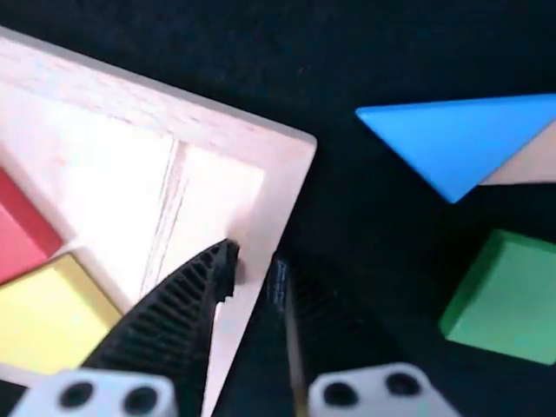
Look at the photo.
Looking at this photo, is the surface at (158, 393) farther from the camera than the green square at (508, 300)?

No

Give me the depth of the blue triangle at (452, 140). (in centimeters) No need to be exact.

9 centimeters or so.

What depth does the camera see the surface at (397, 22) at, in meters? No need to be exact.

Approximately 0.09 meters.

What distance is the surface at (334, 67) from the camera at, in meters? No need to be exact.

Depth: 0.09 meters.

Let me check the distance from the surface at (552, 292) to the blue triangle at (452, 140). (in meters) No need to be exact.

Approximately 0.05 meters.

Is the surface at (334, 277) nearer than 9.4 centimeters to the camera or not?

No

